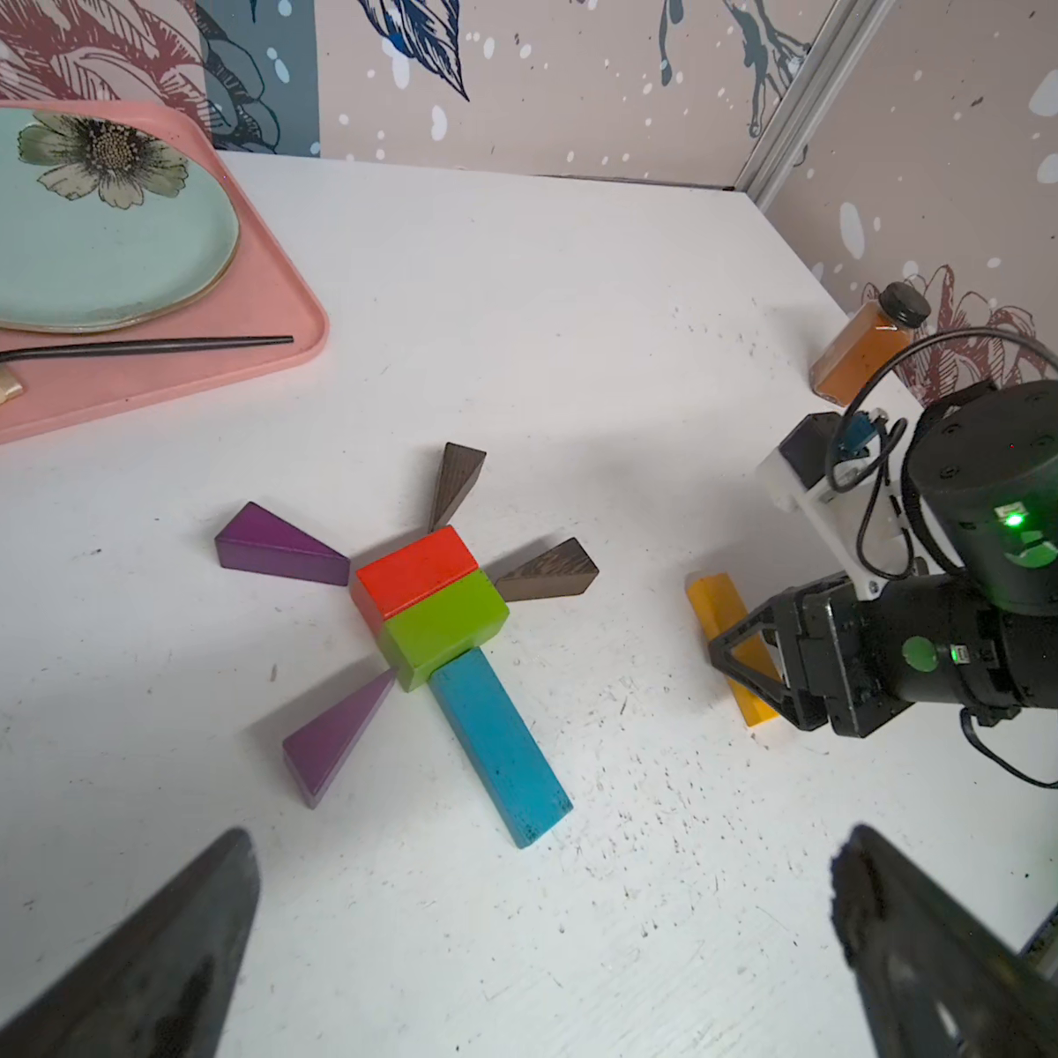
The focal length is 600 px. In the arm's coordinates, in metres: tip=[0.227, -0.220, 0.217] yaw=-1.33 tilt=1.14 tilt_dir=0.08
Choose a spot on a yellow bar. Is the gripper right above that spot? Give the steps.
Yellow bar: pixel (718, 606)
Where the gripper would land: (381, 939)
Error right in the image ≈ 0.188 m
Error up in the image ≈ 0.173 m
Image right, in the arm's axes = (cos(yaw), sin(yaw)) = (cos(-1.33), sin(-1.33)) = (0.238, -0.971)
Image up, in the arm's axes = (-sin(yaw), cos(yaw)) = (0.971, 0.238)
Move = error right × image right + error up × image up = 0.188 × (0.238, -0.971) + 0.173 × (0.971, 0.238) = (0.213, -0.141) m
Target = tip + move = (0.227, -0.220) + (0.213, -0.141) = (0.440, -0.361) m
Distance to move = √(0.213² + (-0.141)²) = 0.255 m
Lined up (within 0.02 m)? 0.255 ≥ 0.02, so no
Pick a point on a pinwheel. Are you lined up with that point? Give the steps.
Pinwheel: pixel (428, 606)
Where the gripper would land: (381, 939)
Error right in the image ≈ 0.000 m
Error up in the image ≈ 0.133 m
Image right, in the arm's axes = (cos(yaw), sin(yaw)) = (cos(-1.33), sin(-1.33)) = (0.238, -0.971)
Image up, in the arm's axes = (-sin(yaw), cos(yaw)) = (0.971, 0.238)
Move = error right × image right + error up × image up = 0.000 × (0.238, -0.971) + 0.133 × (0.971, 0.238) = (0.129, 0.032) m
Target = tip + move = (0.227, -0.220) + (0.129, 0.032) = (0.356, -0.188) m
Distance to move = √(0.129² + 0.032²) = 0.133 m
Lined up (within 0.02 m)? 0.133 ≥ 0.02, so no
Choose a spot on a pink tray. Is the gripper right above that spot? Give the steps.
Pink tray: pixel (290, 301)
Where the gripper would land: (381, 939)
Error right in the image ≈ -0.119 m
Error up in the image ≈ 0.345 m
Image right, in the arm's axes = (cos(yaw), sin(yaw)) = (cos(-1.33), sin(-1.33)) = (0.238, -0.971)
Image up, in the arm's axes = (-sin(yaw), cos(yaw)) = (0.971, 0.238)
Move = error right × image right + error up × image up = -0.119 × (0.238, -0.971) + 0.345 × (0.971, 0.238) = (0.307, 0.198) m
Target = tip + move = (0.227, -0.220) + (0.307, 0.198) = (0.534, -0.022) m
Distance to move = √(0.307² + 0.198²) = 0.365 m
Lined up (within 0.02 m)? 0.365 ≥ 0.02, so no
